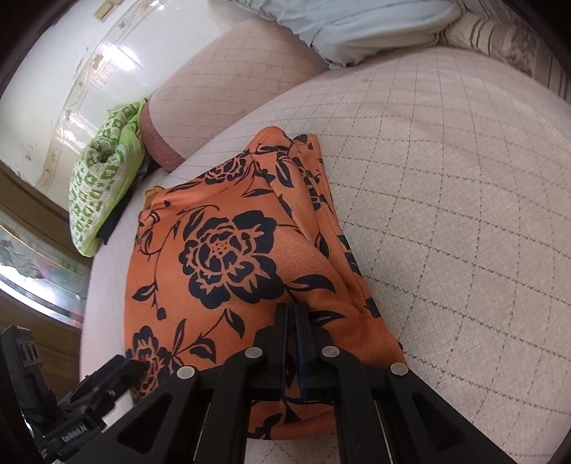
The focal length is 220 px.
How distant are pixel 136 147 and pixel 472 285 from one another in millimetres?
654

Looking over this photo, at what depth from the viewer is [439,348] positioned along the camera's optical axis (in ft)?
0.292

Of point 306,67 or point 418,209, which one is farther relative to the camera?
point 306,67

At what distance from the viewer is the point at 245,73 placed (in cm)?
33.8

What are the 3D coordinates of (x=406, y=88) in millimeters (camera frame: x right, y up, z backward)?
(140, 194, -181)

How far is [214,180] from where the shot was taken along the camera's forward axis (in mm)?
195

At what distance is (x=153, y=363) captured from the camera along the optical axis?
12.8 cm

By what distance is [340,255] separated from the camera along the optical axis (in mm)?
125

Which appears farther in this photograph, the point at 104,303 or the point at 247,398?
the point at 104,303

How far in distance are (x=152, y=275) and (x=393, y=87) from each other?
33.3 cm

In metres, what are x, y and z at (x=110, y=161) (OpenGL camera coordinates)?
(-0.420, 0.210, -0.356)

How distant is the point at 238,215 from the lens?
146 millimetres

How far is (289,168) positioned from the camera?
0.158 metres

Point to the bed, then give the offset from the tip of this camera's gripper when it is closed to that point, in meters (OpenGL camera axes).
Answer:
[446, 213], offset (0.104, 0.061, 0.011)

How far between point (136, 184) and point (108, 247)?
21.2cm

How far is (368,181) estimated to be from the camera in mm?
163

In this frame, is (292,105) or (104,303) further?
(104,303)

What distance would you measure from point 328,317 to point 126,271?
428mm
